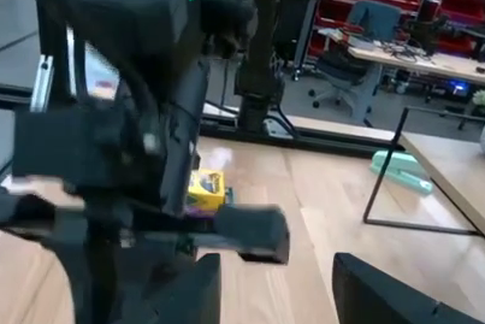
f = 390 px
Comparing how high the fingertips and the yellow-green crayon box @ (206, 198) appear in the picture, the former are lower.
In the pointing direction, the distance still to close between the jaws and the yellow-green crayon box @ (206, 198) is 396 millimetres.
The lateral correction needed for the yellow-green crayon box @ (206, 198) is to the left.
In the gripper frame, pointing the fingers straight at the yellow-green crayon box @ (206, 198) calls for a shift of 55 millimetres left and 126 millimetres down.
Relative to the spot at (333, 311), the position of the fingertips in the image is higher.
